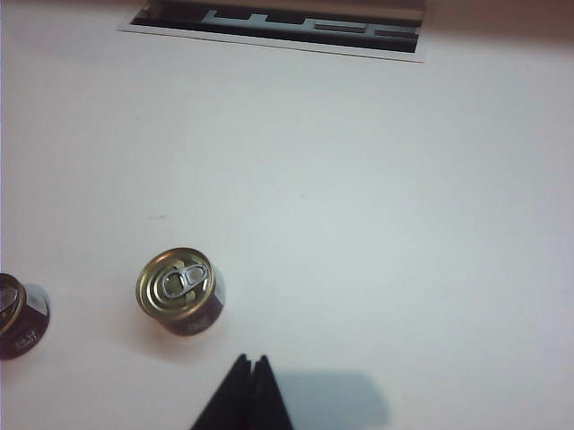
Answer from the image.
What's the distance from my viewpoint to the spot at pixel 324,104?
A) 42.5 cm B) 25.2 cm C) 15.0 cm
A
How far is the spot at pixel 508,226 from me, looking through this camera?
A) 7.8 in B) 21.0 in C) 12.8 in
C
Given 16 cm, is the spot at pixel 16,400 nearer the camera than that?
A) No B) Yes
A
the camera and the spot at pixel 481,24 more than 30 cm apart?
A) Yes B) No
A
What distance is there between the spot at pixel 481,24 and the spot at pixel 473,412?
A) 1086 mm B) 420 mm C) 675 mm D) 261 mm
B
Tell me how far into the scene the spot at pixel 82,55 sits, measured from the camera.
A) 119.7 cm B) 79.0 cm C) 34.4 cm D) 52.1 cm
D
